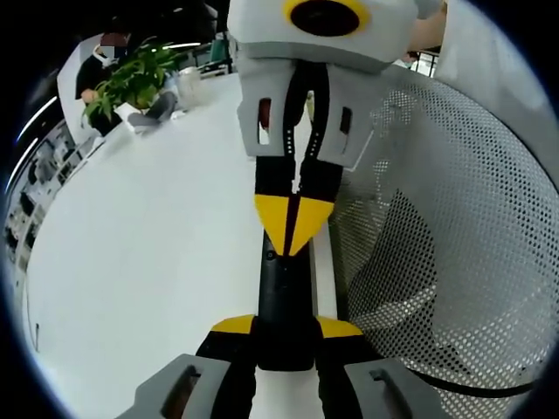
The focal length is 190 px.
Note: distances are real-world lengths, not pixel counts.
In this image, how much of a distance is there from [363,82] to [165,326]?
0.738 ft

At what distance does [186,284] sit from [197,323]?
0.123ft

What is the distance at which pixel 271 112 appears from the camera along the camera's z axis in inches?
3.35

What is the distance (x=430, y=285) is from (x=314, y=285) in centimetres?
10.4

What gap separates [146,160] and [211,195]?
0.232 m

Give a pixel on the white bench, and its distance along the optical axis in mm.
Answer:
[148, 262], 151 mm

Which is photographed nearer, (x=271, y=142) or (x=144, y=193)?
(x=271, y=142)

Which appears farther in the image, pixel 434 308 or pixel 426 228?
pixel 426 228

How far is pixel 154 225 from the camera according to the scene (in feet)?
0.585

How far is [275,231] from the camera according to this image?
117 millimetres

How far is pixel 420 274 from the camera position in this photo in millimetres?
133

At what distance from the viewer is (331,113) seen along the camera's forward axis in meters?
0.083

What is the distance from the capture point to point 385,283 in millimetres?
154

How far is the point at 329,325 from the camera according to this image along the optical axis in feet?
0.287

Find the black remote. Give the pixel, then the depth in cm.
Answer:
[284,305], 11.8 cm

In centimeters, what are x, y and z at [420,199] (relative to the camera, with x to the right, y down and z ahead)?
(13.3, -2.8, 15.2)

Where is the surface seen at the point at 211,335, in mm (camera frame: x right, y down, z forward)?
(-38, 54, 74)

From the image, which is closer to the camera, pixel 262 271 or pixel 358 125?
pixel 358 125

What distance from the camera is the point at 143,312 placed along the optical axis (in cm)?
12.0

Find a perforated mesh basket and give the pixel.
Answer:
[454, 227]
